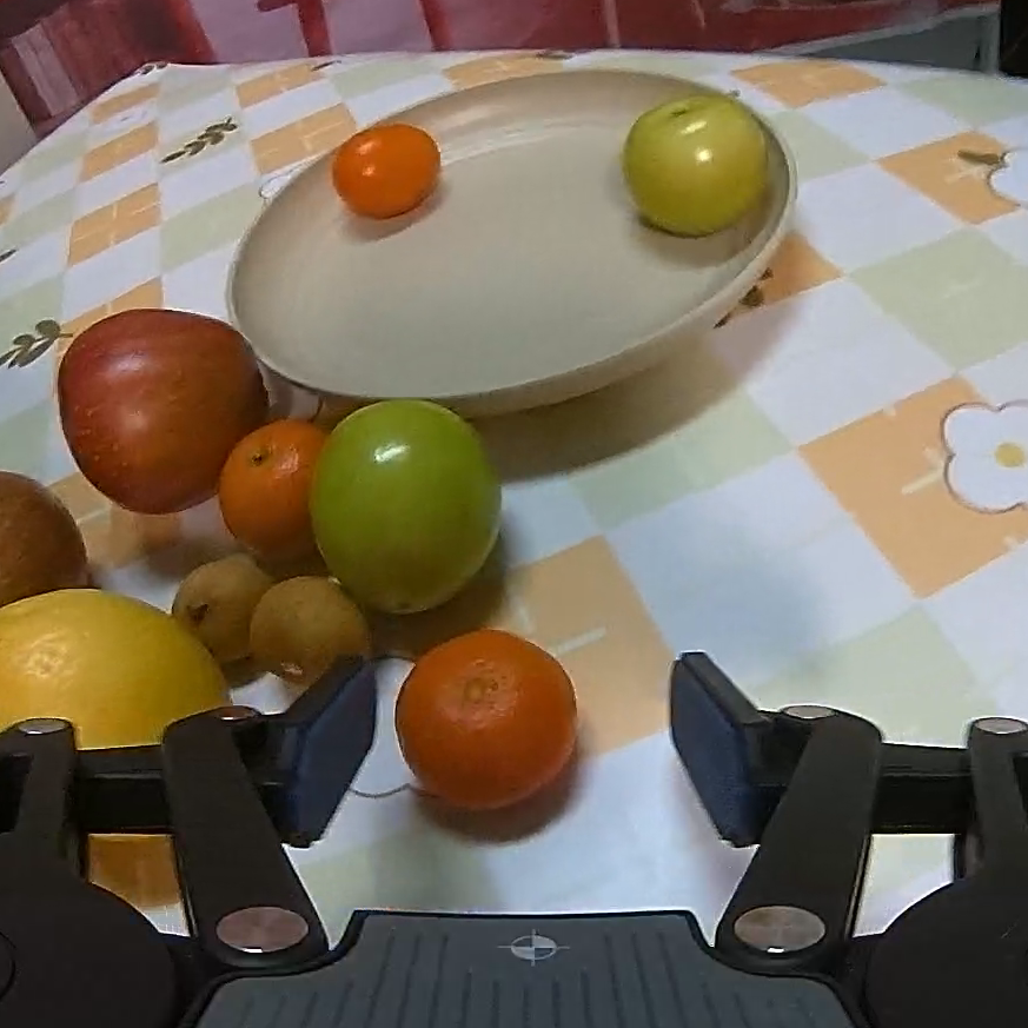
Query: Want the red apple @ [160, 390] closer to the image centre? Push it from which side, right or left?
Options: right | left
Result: left
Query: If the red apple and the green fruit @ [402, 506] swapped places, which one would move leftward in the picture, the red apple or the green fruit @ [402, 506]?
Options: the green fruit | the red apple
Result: the green fruit
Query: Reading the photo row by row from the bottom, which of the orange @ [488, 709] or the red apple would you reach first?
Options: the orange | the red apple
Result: the orange
